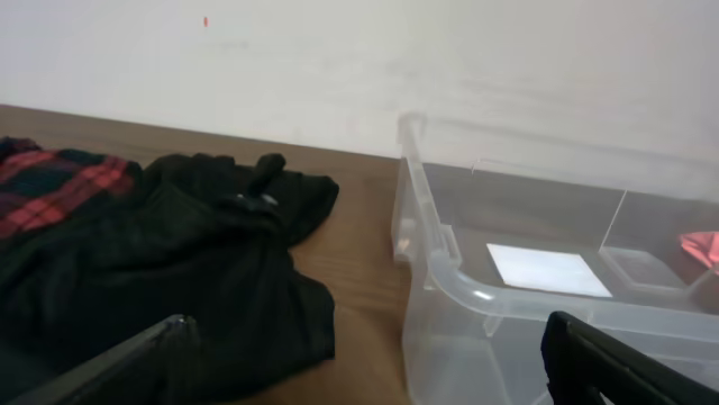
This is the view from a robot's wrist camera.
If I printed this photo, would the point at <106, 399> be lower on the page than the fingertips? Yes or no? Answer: yes
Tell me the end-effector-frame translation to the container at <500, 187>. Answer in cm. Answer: 16.4 cm right / 10.0 cm down / 32.5 cm forward
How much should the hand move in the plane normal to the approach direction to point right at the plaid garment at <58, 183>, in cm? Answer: 29.1 cm left / 6.4 cm down
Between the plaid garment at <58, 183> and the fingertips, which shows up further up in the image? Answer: the plaid garment at <58, 183>
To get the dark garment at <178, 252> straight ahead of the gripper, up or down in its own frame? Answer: down
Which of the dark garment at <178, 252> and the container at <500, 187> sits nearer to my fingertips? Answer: the dark garment
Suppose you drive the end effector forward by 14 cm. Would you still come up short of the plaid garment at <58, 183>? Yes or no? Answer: yes
